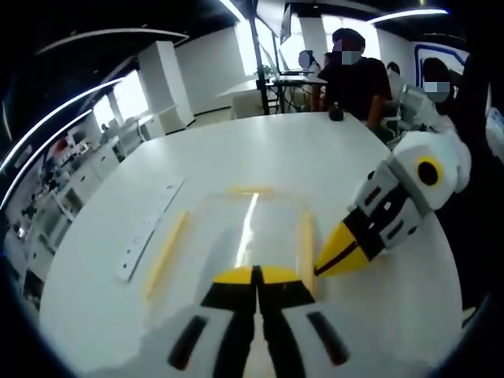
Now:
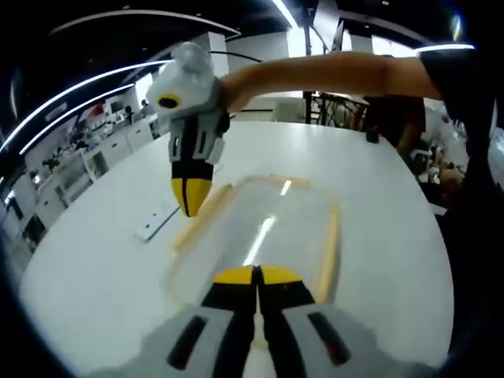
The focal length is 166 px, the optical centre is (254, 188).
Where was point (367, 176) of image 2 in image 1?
[336, 161]
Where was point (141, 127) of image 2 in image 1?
[105, 153]
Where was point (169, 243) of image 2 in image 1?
[148, 281]
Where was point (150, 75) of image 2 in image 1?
[105, 97]
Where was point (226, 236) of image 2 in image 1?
[198, 263]
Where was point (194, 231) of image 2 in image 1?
[168, 264]
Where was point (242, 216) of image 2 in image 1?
[210, 238]
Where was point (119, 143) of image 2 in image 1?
[87, 175]
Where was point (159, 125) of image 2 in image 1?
[122, 146]
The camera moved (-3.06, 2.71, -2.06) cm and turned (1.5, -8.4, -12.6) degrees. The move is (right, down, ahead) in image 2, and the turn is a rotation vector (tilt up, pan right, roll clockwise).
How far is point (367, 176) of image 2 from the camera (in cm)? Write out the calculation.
Same point in image 1: (336, 161)
Lens distortion: too large to triangulate
Depth ≈ 35.2 cm
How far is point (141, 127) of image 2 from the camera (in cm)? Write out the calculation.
Same point in image 1: (105, 153)
Lens distortion: too large to triangulate
Depth ≈ 181.0 cm
